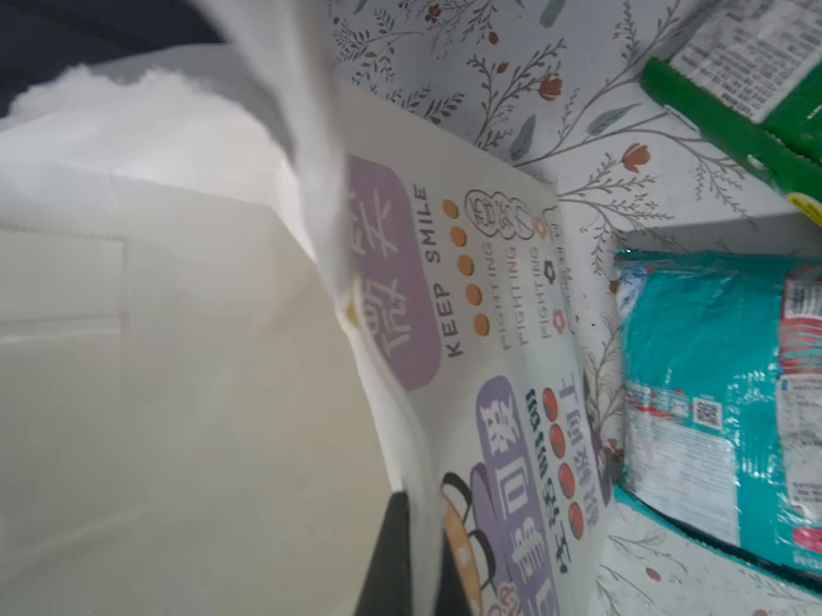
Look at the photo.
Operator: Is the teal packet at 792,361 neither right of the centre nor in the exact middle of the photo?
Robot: no
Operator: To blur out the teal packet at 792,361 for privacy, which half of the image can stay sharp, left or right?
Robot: left
